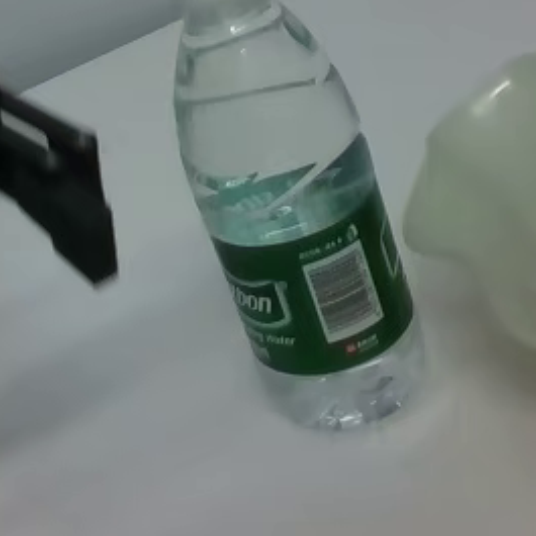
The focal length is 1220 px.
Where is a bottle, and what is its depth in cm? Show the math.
Location: (276, 156)
Edges: (197, 201), (366, 145)
Size in the image = sqrt((366 - 197)^2 + (201 - 145)^2) = 178 px
Real size ≈ 5.7 cm
Distance from the camera = focal length * real size / size in the image = 1220 * 5.7 / 178 = 39.1 cm
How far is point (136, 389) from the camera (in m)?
0.48
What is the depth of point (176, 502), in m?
0.42
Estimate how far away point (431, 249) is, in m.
0.40
